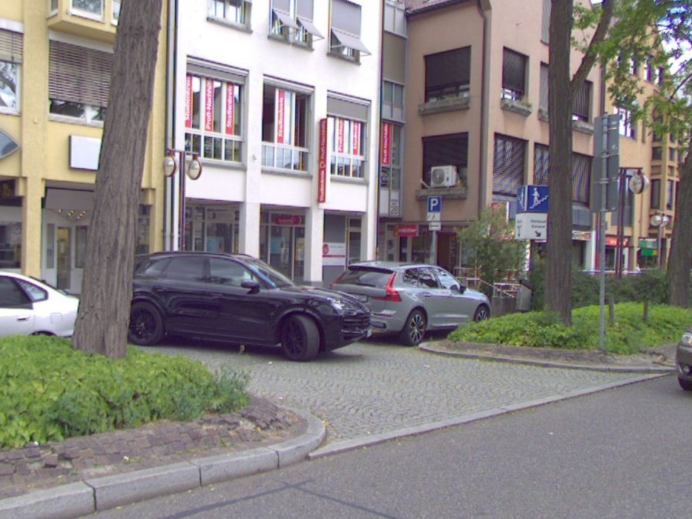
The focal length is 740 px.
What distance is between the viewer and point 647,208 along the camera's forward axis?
4194 centimetres

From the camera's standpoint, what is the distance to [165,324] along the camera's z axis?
41.7 ft

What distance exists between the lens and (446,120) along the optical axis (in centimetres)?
3065

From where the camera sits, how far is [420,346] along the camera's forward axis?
47.2ft

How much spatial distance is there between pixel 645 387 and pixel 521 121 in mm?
22078

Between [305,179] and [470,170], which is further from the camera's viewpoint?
[470,170]

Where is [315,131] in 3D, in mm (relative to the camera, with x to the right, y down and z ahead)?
(-1090, -4221, 25531)

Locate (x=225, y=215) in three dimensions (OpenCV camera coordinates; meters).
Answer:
(-4.00, -1.41, 24.19)

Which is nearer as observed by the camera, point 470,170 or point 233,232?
point 233,232

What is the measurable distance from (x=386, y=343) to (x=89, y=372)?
9.76 meters

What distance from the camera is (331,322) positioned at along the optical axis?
477 inches

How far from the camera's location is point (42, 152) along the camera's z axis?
1760 cm

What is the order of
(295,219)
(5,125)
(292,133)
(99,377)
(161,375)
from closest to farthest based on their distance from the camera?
(99,377) < (161,375) < (5,125) < (292,133) < (295,219)

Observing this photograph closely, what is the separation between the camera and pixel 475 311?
17.5m

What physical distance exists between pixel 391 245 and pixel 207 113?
14.4 m

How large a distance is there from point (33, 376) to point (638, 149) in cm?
3965

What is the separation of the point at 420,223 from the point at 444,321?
60.0 ft

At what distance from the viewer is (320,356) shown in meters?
12.6

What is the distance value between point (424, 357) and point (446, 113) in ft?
64.0

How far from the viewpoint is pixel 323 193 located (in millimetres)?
25517

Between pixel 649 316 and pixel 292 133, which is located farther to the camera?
pixel 292 133

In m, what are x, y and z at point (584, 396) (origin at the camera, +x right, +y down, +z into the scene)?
(2.87, 1.62, 9.65)

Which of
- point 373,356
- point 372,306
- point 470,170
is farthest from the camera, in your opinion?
point 470,170
